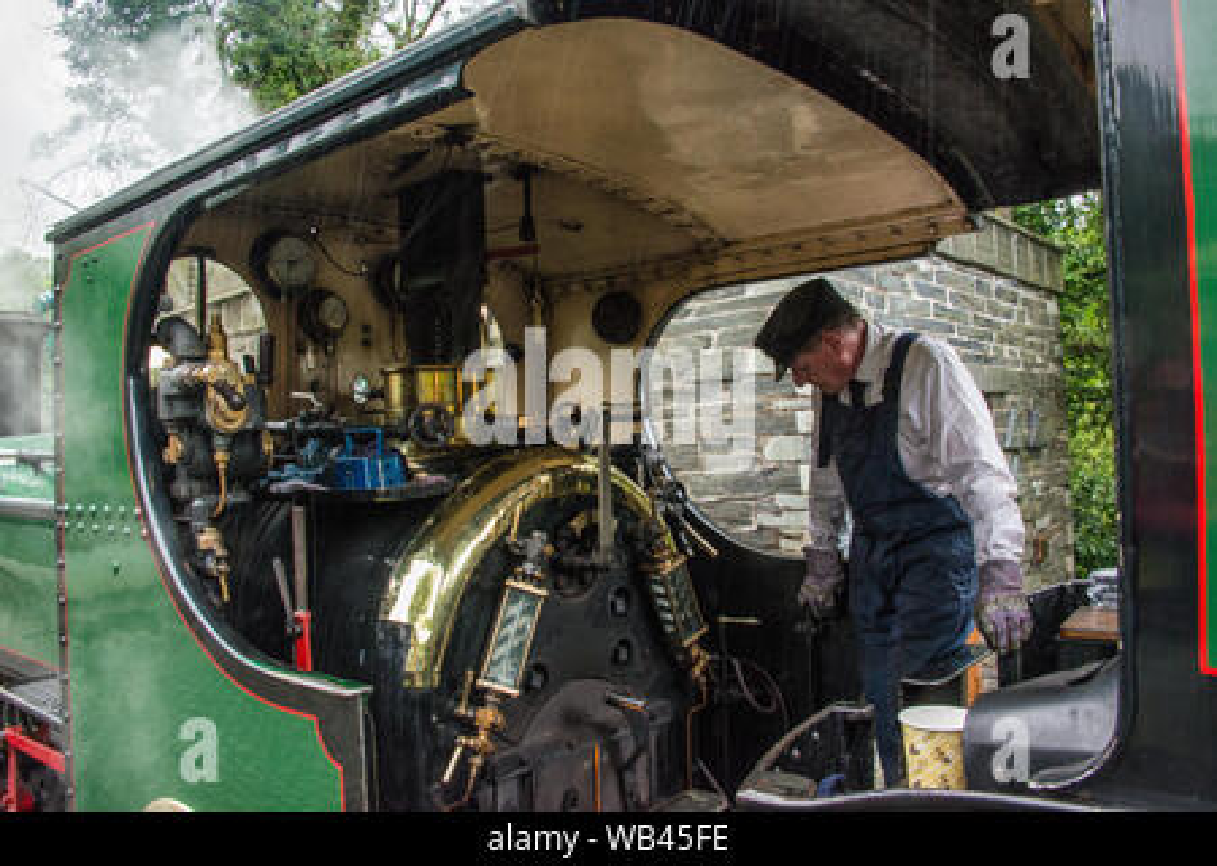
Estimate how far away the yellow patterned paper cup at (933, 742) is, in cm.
164.3
